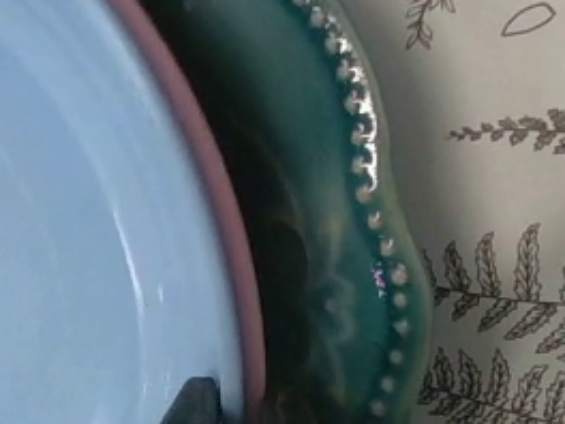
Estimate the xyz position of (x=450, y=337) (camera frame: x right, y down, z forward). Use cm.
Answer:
(3.1, 2.3, 15.6)

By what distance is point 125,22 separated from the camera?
0.130 meters

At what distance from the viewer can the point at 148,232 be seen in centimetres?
14.3

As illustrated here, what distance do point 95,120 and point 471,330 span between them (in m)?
0.077

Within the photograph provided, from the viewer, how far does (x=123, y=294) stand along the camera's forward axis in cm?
15.0

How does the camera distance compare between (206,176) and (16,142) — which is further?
(16,142)

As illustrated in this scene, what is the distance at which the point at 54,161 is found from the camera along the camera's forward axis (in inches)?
5.92

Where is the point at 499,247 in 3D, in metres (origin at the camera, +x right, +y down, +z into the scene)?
(0.038, 0.006, 0.150)

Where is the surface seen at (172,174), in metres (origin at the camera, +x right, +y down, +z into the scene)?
(-0.017, -0.006, 0.133)

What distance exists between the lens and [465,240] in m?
0.152

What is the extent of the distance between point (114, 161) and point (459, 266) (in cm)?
6.4

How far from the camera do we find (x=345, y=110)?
0.131 meters

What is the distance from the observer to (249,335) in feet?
0.433

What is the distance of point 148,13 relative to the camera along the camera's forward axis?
147 mm

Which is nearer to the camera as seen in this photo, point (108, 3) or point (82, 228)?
point (108, 3)

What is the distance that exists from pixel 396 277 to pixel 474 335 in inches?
1.20

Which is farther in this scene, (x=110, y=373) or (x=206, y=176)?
(x=110, y=373)

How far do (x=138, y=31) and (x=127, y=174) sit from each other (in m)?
0.025

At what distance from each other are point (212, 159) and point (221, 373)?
3.4 centimetres

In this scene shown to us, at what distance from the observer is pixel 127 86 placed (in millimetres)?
133

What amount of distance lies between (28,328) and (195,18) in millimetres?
67
